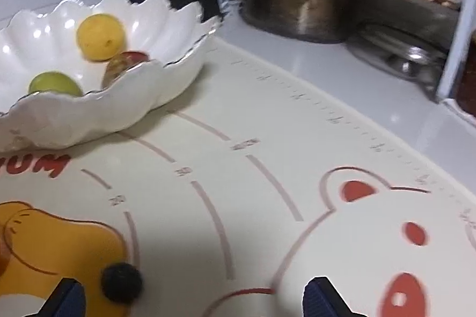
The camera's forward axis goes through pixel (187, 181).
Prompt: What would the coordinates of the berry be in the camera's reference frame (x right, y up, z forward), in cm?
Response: (-3.5, -4.3, 15.2)

